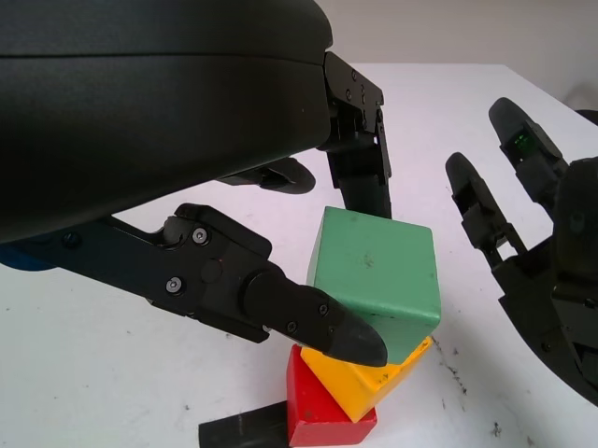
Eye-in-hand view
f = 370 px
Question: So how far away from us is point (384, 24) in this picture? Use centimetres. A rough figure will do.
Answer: 60 centimetres

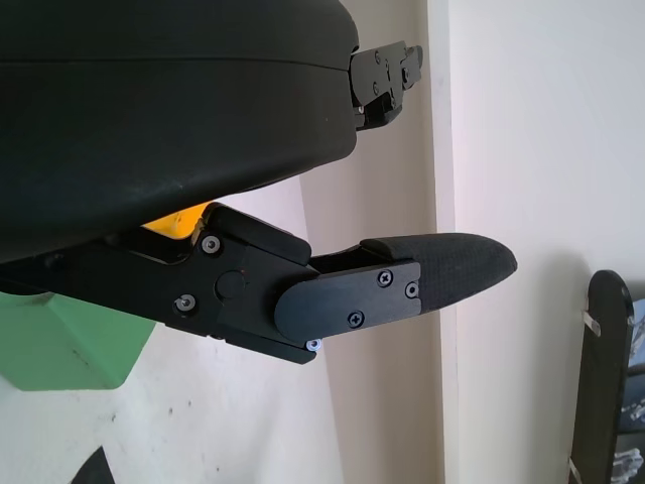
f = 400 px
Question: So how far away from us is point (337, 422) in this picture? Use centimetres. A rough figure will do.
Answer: 71 centimetres

